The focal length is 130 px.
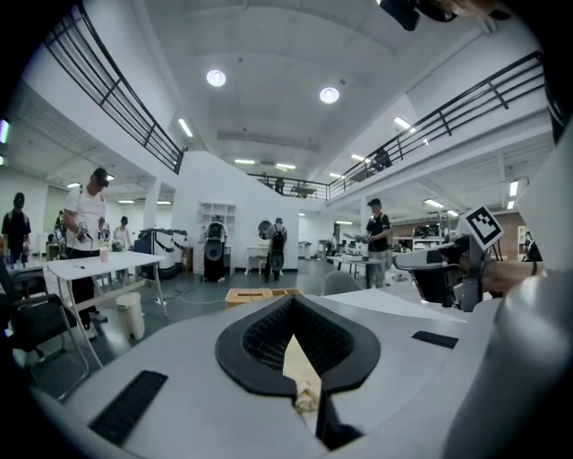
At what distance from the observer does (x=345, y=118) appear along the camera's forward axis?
4.333 m

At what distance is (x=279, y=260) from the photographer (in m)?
3.019

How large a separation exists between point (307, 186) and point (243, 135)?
4.247m

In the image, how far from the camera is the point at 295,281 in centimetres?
316.8

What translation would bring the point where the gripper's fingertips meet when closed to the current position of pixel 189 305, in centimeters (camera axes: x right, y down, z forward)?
(-150.3, 108.4, 145.5)

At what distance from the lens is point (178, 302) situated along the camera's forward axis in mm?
1543

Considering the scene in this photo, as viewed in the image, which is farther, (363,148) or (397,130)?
(363,148)

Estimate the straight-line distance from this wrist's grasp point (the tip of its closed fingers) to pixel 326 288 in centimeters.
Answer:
98.1

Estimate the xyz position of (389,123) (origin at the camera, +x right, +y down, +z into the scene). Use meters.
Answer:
(3.569, -3.819, 3.524)

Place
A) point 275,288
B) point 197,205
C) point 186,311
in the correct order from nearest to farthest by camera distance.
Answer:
point 186,311 → point 275,288 → point 197,205

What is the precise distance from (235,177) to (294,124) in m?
3.985

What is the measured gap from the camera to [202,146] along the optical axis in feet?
16.306

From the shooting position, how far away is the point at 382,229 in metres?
2.068

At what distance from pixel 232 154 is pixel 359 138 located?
276.50 inches

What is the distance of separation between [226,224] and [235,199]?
30.89 inches

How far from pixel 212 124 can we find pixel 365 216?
24.327 ft

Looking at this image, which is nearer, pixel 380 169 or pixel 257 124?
pixel 380 169

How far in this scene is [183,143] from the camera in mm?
4753

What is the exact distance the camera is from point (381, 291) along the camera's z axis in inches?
29.14

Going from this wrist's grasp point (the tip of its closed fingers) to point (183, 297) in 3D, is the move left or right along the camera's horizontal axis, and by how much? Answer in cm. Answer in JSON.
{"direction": "left", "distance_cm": 176.1}

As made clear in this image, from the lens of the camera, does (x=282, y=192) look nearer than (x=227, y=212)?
No

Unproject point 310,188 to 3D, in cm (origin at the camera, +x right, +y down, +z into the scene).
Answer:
(90.8, -184.3, 613.3)

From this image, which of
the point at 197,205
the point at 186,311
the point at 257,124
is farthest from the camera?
the point at 257,124

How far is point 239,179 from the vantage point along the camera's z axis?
384.4cm

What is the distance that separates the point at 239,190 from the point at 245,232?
4.190 ft

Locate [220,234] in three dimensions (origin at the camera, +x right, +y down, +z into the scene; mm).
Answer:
(-1503, 133, 2717)

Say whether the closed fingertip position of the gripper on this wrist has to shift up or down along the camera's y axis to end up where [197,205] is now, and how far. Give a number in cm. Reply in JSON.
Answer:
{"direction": "up", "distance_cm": 67.4}
